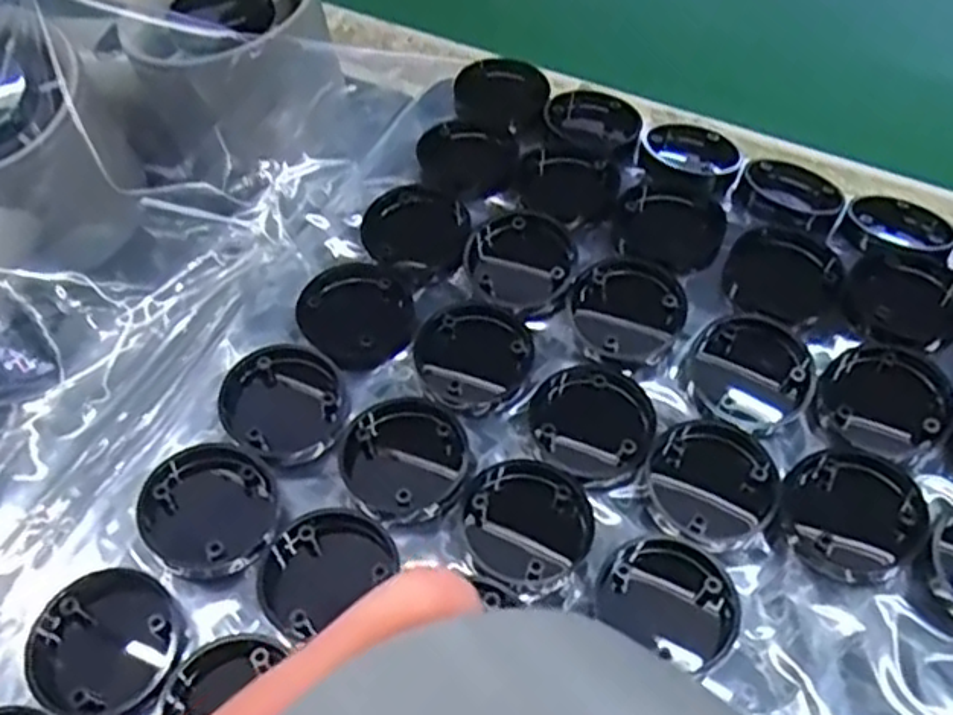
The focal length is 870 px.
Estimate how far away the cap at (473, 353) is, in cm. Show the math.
Opposite edges: (412, 356), (535, 356)
Real size ≈ 3.3 cm
Size in the image = 535 − 412 = 123 px
Distance from the camera = focal length × real size / size in the image = 870 × 3.3 / 123 = 23.3 cm
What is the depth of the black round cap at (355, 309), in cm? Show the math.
Opposite edges: (295, 316), (415, 316)
Real size ≈ 3.2 cm
Size in the image = 415 − 295 = 120 px
Distance from the camera = focal length × real size / size in the image = 870 × 3.2 / 120 = 23.2 cm
